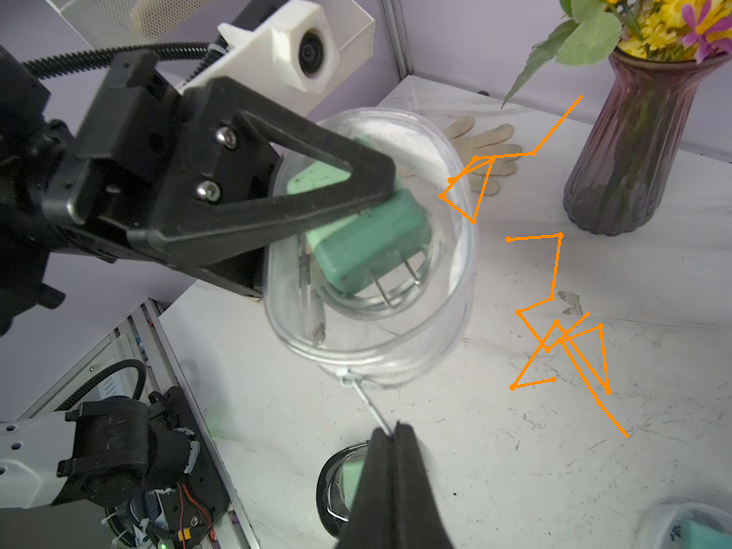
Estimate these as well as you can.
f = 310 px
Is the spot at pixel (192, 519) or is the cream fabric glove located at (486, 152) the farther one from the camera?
cream fabric glove located at (486, 152)
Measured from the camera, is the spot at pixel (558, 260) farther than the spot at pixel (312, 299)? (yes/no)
Yes
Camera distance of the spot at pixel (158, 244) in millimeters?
104
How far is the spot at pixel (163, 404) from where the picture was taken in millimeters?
478
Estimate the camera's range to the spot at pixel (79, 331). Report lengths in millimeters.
595
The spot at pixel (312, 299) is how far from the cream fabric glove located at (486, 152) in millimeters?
492
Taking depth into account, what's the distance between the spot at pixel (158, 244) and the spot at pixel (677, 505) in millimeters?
405
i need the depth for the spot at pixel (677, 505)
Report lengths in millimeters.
242
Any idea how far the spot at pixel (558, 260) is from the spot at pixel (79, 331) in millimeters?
798
